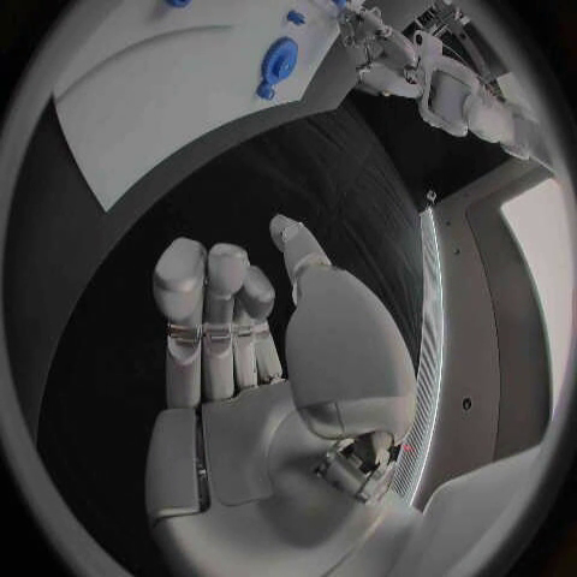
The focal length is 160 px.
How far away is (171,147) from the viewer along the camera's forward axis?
130mm
